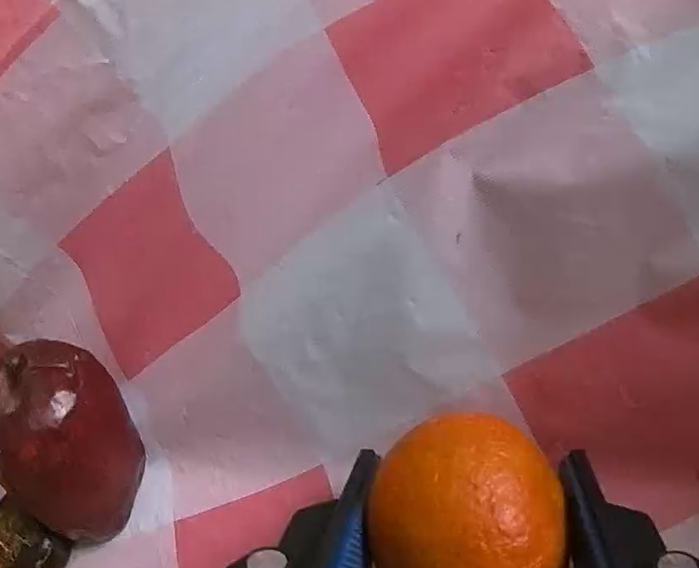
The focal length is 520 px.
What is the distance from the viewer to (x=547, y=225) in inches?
4.41

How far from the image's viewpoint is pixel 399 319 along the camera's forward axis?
5.13 inches

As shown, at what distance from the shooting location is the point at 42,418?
124 millimetres

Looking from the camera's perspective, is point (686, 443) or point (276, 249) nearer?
point (686, 443)

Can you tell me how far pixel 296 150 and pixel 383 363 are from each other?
60 millimetres

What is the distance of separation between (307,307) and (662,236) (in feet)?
0.297

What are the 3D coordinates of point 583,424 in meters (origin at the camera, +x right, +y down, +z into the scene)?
(0.055, 0.033, 0.111)

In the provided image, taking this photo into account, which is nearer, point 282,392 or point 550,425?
point 550,425

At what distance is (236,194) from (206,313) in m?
0.037

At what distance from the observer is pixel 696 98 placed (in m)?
0.093

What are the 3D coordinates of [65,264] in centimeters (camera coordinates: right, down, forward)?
(-9.9, -0.9, 16.3)

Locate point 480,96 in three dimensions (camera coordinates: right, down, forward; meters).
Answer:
(0.029, -0.046, 0.118)

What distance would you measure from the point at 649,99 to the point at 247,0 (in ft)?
0.334

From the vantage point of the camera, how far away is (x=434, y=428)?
3.74 inches

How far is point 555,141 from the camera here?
10.9cm

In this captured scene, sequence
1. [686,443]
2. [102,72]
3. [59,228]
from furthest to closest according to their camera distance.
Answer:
[59,228] → [102,72] → [686,443]

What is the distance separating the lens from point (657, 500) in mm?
100

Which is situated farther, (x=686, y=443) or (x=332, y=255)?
(x=332, y=255)

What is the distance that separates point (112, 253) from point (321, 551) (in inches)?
4.75

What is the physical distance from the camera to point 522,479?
0.083m

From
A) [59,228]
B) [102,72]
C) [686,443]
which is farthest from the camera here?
[59,228]

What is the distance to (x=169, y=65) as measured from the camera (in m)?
0.129

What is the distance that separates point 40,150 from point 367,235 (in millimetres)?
104
